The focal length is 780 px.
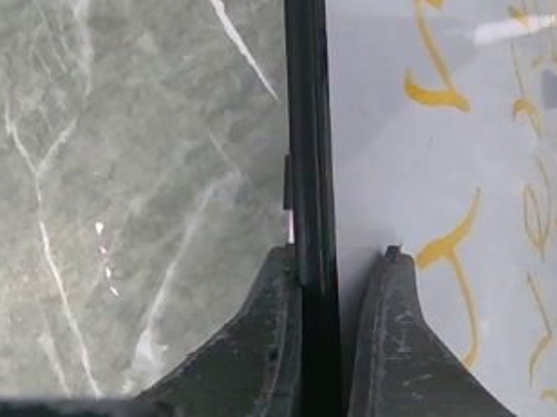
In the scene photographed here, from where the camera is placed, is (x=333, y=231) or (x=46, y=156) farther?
(x=46, y=156)

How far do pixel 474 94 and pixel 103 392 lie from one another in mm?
243

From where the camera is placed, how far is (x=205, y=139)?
37.4cm

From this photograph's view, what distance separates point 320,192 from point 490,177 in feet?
0.311

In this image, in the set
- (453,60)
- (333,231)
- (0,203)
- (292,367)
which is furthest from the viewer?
(0,203)

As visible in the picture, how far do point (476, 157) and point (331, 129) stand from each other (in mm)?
79

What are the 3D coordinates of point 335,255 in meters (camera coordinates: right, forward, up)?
(0.010, 0.125, -0.007)

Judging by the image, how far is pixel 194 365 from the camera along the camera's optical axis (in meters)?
0.092

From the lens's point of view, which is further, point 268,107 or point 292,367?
point 268,107

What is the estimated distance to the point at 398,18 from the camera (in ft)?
0.511

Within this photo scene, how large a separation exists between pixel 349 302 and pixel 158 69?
272mm

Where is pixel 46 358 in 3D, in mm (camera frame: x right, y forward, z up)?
(-101, 366, -66)

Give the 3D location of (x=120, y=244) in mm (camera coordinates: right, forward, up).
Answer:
(-70, 369, -16)

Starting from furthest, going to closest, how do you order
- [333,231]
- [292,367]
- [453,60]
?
[453,60] > [333,231] > [292,367]

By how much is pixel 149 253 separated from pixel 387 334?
0.927ft

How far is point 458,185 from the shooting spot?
181 mm

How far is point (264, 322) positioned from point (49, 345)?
0.927ft

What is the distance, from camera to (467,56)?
193 mm

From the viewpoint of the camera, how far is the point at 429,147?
0.548 ft

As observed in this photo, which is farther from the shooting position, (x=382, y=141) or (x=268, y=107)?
(x=268, y=107)

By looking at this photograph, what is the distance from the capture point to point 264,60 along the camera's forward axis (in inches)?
14.88

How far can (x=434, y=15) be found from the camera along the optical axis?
0.174 metres

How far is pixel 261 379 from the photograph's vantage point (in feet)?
0.285
